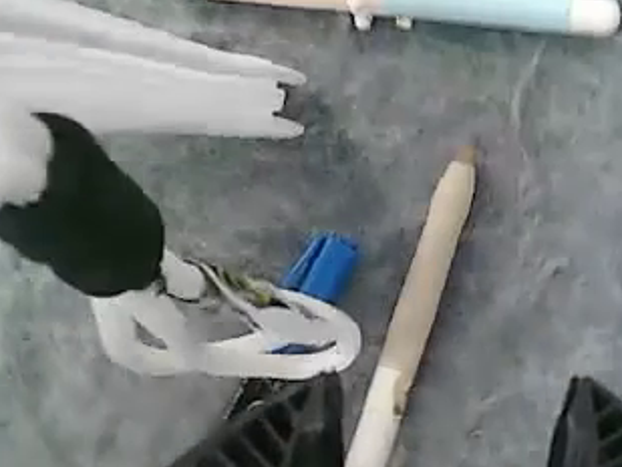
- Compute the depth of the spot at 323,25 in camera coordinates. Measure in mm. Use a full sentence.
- The z-distance from the camera to the spot at 323,25 is 292 mm.
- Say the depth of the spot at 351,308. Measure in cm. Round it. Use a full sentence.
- The spot at 351,308 lies at roughly 26 cm from the camera.
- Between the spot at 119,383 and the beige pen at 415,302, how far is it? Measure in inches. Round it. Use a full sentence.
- Taking depth into account, the beige pen at 415,302 and the spot at 119,383 are 4 in apart.
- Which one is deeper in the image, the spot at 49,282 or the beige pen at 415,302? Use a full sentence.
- Of the pair the beige pen at 415,302 and the spot at 49,282, the one farther out is the spot at 49,282.
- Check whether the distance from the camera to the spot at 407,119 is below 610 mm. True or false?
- true
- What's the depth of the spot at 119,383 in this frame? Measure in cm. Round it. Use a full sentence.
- The z-distance from the camera to the spot at 119,383 is 27 cm.
